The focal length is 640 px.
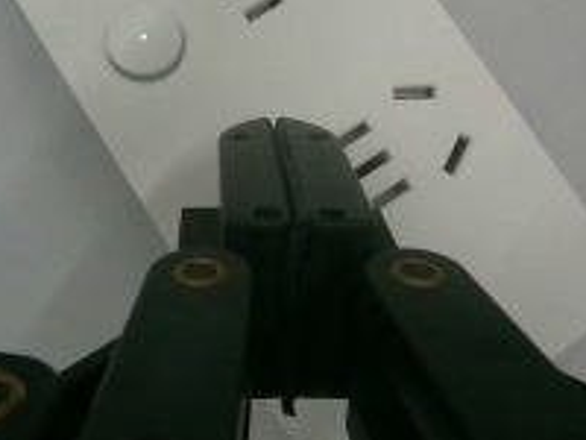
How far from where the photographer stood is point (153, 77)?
0.379 ft

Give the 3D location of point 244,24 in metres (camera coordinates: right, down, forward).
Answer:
(-0.009, -0.037, 0.118)

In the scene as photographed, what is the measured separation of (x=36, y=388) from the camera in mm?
60

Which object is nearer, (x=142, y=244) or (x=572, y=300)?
(x=572, y=300)

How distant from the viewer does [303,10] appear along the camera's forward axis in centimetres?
11.9

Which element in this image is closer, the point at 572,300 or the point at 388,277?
the point at 388,277

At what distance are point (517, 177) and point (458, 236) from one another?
15mm

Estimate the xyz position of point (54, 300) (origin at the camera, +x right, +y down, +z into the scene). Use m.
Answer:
(-0.054, 0.018, 0.139)

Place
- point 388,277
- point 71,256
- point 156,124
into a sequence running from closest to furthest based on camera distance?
point 388,277
point 156,124
point 71,256

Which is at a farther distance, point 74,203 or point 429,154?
point 74,203

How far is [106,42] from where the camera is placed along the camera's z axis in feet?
0.380

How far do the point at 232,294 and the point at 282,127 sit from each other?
0.138ft

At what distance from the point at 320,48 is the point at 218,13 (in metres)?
0.020

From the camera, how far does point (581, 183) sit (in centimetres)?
15.0

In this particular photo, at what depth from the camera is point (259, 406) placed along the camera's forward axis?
0.139 metres

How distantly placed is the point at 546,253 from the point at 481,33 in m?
0.060

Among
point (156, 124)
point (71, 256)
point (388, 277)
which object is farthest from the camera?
point (71, 256)

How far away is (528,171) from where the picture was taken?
0.119 meters

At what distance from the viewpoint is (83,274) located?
0.140 metres

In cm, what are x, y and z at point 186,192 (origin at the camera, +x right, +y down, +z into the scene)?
(-2.0, -0.5, 11.5)

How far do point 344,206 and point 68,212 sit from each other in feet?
0.270

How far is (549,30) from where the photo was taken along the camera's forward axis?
0.154 metres

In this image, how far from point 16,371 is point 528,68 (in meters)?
0.132
